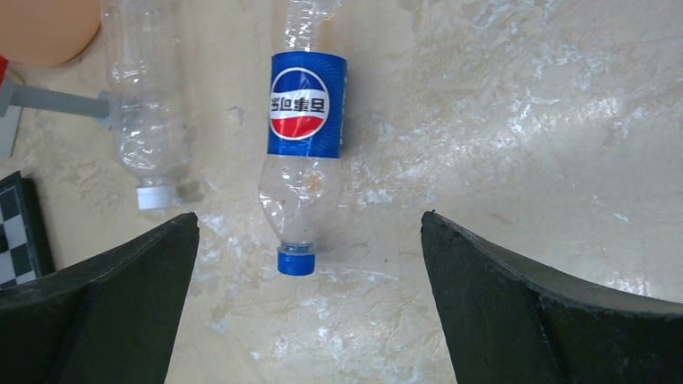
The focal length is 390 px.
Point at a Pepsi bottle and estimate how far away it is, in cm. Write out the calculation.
Pixel: (299, 186)
Opposite edges: (270, 117), (342, 122)
Size in the image = sqrt((342 - 270)**2 + (122 - 117)**2) = 72 px
Physical size ~ 5.5 cm
Depth = focal length * physical size / size in the image = 390 * 5.5 / 72 = 29.8 cm
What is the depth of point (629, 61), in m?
0.25
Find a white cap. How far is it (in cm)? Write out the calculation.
Pixel: (157, 196)
Opposite edges: (138, 199), (177, 195)
Size in the image = sqrt((177 - 138)**2 + (199 - 195)**2) = 39 px
Physical size ~ 3.5 cm
Depth = focal length * physical size / size in the image = 390 * 3.5 / 39 = 35.0 cm
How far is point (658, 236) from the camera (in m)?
0.25
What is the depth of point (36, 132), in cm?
48.7
